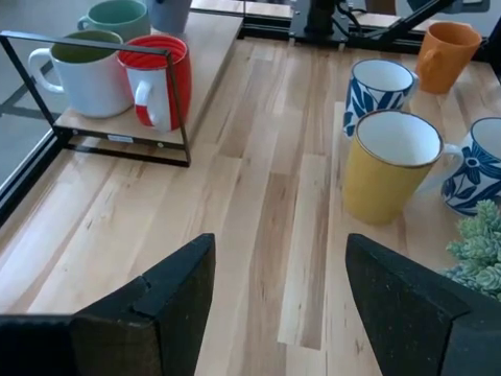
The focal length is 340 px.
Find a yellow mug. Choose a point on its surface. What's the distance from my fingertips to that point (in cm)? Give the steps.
Where the fingertips would meet: at (286, 249), depth ~ 11.0 cm
Yellow mug: at (397, 146), depth ~ 40.7 cm
Forward = object depth - fingertip depth = 40.7 - 11.0 = 29.7 cm
Right of the fingertips ~ 16.2 cm
Down from the fingertips ~ -7.2 cm
Total distance = sqrt(forward**2 + right**2 + down**2) = sqrt(29.7**2 + 16.2**2 + (-7.2)**2) = 34.6 cm
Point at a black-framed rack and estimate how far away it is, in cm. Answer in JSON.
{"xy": [66, 132], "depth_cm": 49.5}
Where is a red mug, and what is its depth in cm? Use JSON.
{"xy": [149, 78], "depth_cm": 38.8}
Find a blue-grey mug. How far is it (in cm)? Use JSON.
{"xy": [497, 172], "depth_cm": 37.3}
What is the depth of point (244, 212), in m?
0.44
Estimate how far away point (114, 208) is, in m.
0.45
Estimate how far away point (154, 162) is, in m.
0.50
